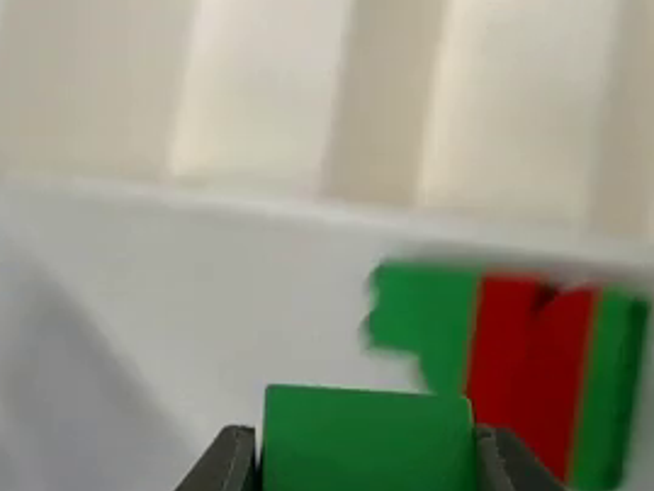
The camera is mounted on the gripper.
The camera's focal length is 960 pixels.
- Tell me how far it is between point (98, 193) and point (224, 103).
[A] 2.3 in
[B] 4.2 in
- B
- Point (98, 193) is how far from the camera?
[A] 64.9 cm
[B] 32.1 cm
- B
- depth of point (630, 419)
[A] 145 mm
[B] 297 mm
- B
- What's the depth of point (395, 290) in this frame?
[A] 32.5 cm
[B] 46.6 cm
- A
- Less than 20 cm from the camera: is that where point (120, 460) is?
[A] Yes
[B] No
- B
